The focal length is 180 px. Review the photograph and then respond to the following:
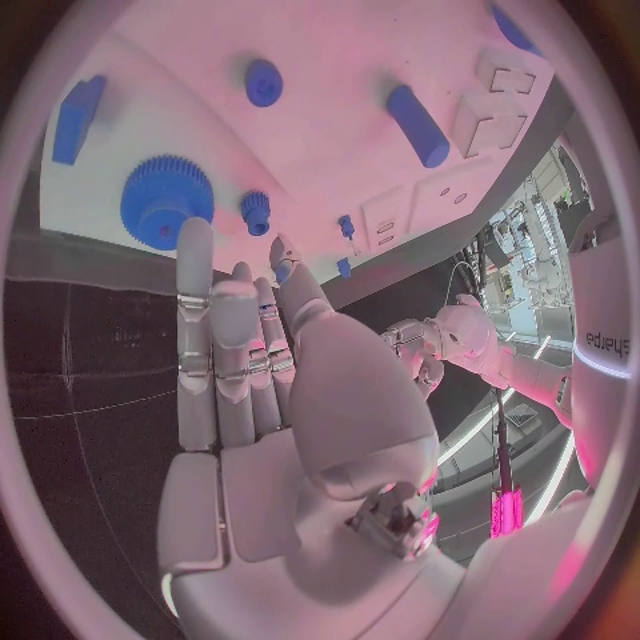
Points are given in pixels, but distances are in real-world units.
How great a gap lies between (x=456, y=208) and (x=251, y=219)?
0.293 meters

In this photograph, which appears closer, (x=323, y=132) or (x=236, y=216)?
(x=323, y=132)

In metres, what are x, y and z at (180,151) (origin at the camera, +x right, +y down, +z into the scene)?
(-0.071, -0.071, 0.063)

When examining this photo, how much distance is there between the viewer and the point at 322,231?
0.639 feet

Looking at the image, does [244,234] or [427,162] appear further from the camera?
[244,234]

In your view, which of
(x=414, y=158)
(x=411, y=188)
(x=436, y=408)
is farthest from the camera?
(x=436, y=408)

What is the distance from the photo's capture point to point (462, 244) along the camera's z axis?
440mm

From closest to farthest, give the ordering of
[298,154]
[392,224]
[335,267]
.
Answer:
1. [298,154]
2. [392,224]
3. [335,267]

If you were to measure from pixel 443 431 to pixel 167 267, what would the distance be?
5.668ft

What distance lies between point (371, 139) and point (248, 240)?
0.128m

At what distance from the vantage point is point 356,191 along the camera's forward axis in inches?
5.73

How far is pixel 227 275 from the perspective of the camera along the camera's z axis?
19.9cm

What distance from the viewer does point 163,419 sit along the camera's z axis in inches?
18.70

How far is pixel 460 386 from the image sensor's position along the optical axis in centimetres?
115.1

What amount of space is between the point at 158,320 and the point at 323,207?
0.753 m

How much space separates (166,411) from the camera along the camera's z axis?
495 millimetres

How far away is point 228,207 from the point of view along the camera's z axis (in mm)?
116

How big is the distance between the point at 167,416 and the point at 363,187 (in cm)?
77.9

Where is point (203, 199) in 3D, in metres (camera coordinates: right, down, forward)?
(-0.066, -0.058, 0.087)

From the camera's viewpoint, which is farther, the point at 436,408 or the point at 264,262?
the point at 436,408

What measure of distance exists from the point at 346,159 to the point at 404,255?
0.327 meters

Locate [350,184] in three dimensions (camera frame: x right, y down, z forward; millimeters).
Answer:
(31, -91, 134)

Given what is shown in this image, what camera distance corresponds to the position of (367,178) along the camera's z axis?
0.131 metres
